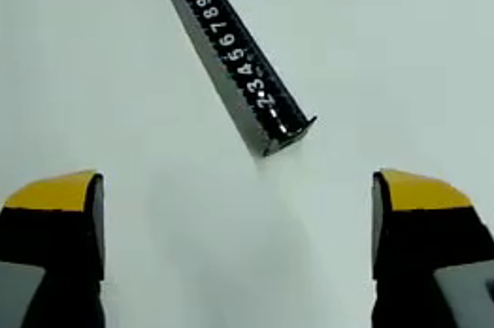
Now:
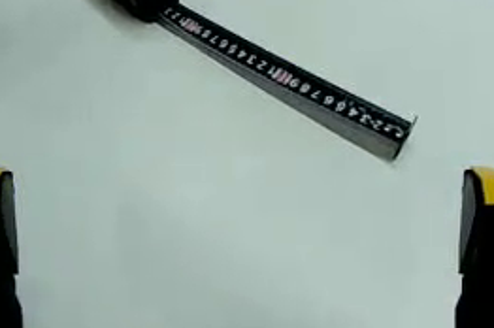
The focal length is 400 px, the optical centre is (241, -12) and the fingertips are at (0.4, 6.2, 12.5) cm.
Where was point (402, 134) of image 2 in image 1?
[290, 131]
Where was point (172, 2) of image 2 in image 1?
out of view
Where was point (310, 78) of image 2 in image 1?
[222, 3]
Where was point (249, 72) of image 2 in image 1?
out of view
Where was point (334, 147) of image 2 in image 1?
[210, 106]
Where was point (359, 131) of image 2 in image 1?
[238, 102]
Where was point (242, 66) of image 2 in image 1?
out of view
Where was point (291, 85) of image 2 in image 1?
[197, 3]
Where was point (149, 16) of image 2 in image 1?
out of view
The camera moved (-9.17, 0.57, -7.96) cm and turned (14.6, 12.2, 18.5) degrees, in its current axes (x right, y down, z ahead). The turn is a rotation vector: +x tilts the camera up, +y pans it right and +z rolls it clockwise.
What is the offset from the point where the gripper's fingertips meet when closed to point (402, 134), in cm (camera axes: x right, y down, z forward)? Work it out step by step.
In image 1: (290, 131)
Lens distortion: too large to triangulate
Estimated depth ≈ 23.3 cm
Right of the camera ≈ 10.5 cm
Down from the camera ≈ 9.5 cm
From the fingertips = (right, down, depth) - fingertips = (10.5, 9.5, 23.3) - (0.4, 6.2, 12.5) = (10.1, 3.3, 10.8) cm
Between the fingers? no
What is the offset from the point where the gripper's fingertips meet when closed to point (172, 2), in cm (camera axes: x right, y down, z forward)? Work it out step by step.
In image 1: out of view, so can't triangulate
Estimated depth ≈ 36.2 cm
Right of the camera = (x - centre x) · depth / focal length = (172 - 241) · 36.2 / 400 = -6.2 cm
Down from the camera = (y - centre y) · depth / focal length = (2 - (-12)) · 36.2 / 400 = 1.3 cm
From the fingertips = (right, down, depth) - fingertips = (-6.2, 1.3, 36.2) - (0.4, 6.2, 12.5) = (-6.6, -4.9, 23.7) cm
Between the fingers? no
